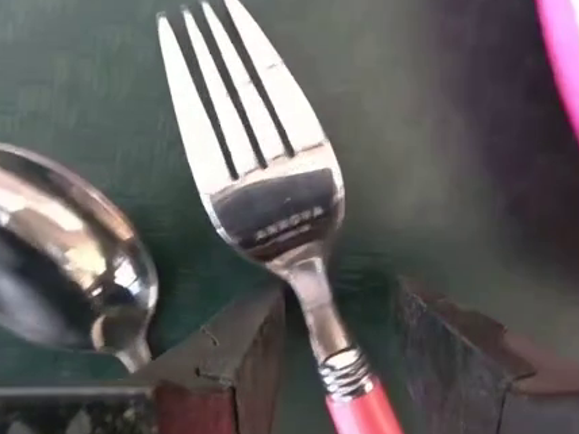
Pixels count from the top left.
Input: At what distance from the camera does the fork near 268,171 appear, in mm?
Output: 97
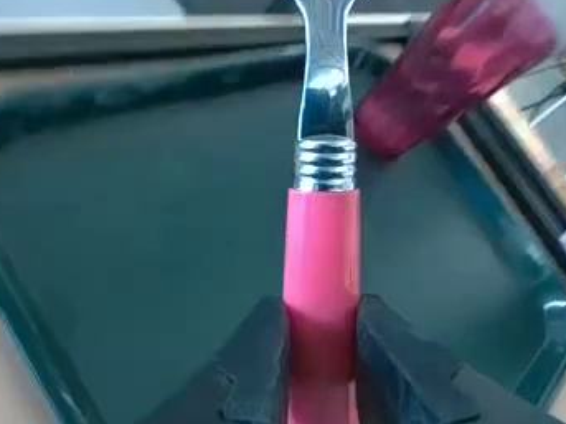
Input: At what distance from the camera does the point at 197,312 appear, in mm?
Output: 303
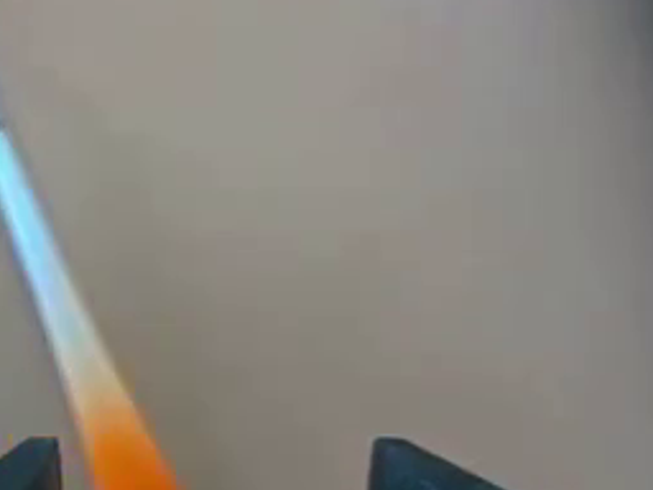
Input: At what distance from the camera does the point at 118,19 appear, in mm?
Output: 143
